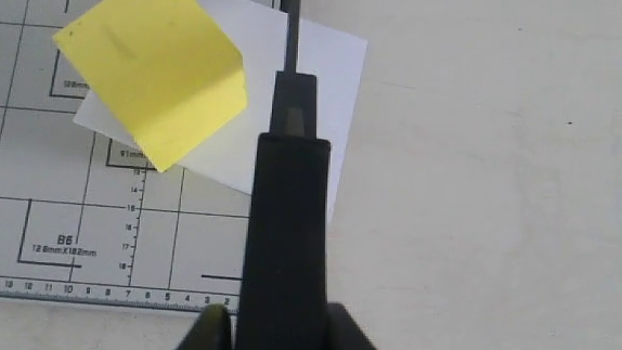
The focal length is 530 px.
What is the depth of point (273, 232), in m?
0.10
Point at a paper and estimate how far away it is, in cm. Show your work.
Position in the image: (156, 57)
Opposite edges: (106, 106), (212, 21)
Span in pixels = sqrt((212 - 106)**2 + (106 - 21)**2) = 136 px
Physical span ~ 5.8 cm
Depth = focal length * physical span / span in pixels = 530 * 5.8 / 136 = 22.6 cm
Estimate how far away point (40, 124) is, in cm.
28.6
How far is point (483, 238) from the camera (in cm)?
30.6
